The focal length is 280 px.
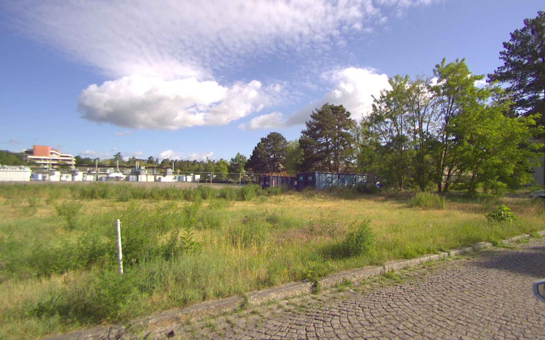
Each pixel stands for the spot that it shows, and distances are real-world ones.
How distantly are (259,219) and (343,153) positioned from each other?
168ft

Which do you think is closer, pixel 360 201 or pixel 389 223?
pixel 389 223

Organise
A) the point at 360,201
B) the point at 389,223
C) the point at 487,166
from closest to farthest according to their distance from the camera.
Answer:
the point at 389,223 < the point at 360,201 < the point at 487,166

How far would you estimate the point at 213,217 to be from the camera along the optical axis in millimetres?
7828

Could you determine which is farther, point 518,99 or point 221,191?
point 518,99

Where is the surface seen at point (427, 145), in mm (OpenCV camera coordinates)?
(10596, -1754, 19425)

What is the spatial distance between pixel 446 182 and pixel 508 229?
1430 cm

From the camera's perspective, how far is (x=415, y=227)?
746 cm

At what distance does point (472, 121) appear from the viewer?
795 inches

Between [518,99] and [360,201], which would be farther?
[518,99]

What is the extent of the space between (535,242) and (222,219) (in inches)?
339

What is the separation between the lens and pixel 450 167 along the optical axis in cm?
2374

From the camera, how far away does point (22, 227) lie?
23.1 feet

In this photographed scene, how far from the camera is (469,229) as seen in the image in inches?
293

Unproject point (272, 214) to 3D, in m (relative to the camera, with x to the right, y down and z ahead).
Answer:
(-0.09, 1.44, 9.98)

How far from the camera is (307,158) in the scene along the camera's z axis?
199 feet

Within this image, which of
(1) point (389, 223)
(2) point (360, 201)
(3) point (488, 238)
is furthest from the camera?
(2) point (360, 201)

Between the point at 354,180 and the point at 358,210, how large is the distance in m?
14.3

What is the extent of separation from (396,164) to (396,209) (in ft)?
33.0

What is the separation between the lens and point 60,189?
16.5m

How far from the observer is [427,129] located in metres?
23.9

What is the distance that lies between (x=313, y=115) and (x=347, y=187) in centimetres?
4449

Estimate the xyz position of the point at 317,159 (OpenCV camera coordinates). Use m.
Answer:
(9.23, -2.52, 59.75)
